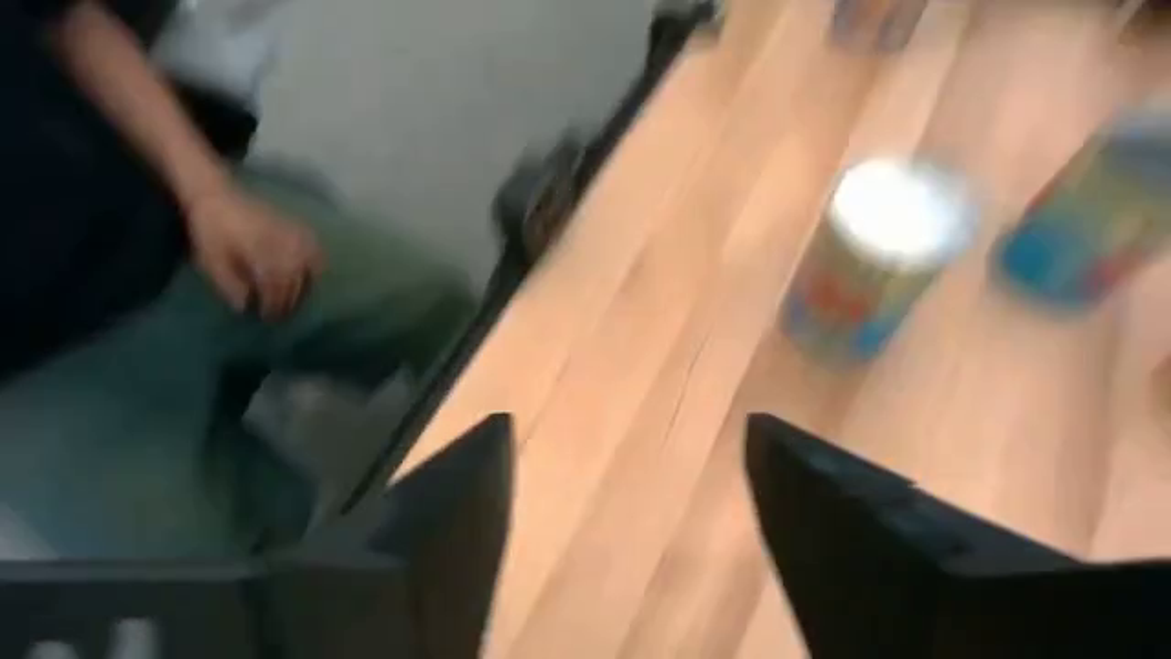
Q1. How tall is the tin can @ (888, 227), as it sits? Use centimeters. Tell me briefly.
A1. In this pose, the height of the tin can @ (888, 227) is 9.5 cm.

